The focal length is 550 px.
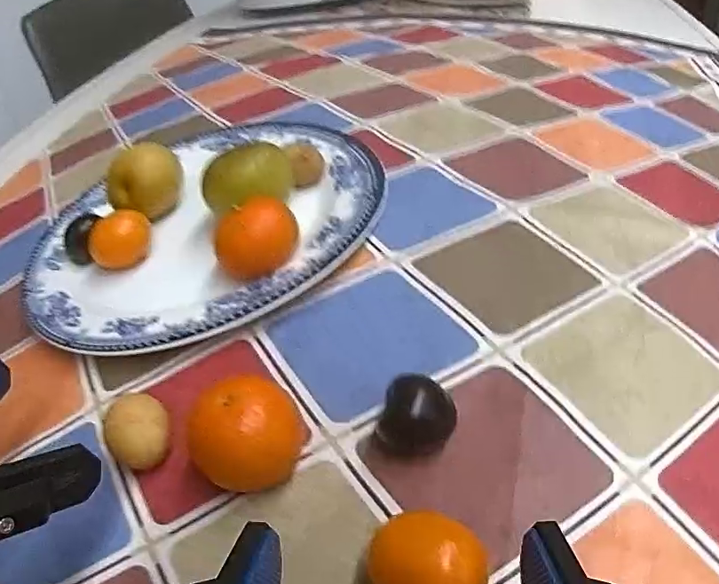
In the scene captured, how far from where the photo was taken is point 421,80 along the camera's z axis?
1.504ft

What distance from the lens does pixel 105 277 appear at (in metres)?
0.28

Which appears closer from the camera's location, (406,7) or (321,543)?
(321,543)

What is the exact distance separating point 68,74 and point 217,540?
90.4 centimetres

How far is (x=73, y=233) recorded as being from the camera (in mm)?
289

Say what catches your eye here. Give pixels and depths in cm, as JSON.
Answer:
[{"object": "small orange", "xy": [429, 565], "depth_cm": 12.8}, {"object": "blue-and-white plate", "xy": [162, 307], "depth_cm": 25.3}, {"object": "small tan fruit", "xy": [137, 431], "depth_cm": 18.0}, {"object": "dark plum", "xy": [416, 415], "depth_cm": 17.2}]

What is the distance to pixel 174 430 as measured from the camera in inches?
7.98

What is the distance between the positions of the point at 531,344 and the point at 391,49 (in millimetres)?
432

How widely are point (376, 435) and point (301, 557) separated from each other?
0.172ft

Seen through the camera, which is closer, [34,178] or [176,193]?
[176,193]

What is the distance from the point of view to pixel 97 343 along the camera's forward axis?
0.23 m

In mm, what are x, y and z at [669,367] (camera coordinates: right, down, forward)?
(127, 27, 198)

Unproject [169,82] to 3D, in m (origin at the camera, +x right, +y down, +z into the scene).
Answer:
(-0.214, -0.243, 0.565)

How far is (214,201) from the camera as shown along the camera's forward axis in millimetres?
275

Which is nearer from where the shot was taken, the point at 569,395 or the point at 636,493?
the point at 636,493

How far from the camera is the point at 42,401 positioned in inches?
8.82

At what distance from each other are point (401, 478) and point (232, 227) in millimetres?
136

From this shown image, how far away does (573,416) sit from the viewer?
18.7 cm
